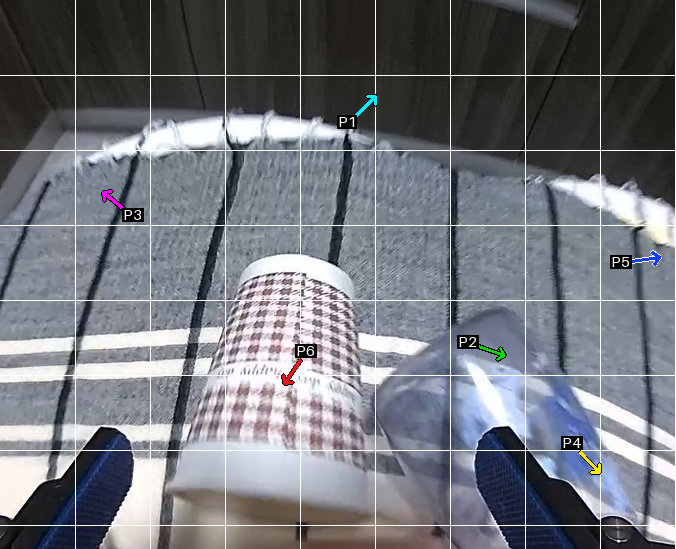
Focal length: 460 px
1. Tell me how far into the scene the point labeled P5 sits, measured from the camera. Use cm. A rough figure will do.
The camera depth at the point labeled P5 is 25 cm.
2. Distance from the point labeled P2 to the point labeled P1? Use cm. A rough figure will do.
Going straight from the point labeled P1 to the point labeled P2 covers 69 cm.
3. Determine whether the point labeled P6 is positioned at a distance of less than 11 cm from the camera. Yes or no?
No
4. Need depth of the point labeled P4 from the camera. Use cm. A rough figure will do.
The camera depth at the point labeled P4 is 13 cm.
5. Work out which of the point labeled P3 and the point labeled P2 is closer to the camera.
For the point labeled P3 versus the point labeled P2, closer to the camera is the point labeled P2.
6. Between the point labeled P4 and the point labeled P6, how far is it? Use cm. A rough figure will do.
The distance separating the point labeled P6 and the point labeled P4 is roughly 11 cm.
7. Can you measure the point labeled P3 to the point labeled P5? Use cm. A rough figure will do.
The vector from the point labeled P3 to the point labeled P5 has a length of 35 cm.
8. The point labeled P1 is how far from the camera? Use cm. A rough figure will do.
The point labeled P1 lies at roughly 75 cm from the camera.
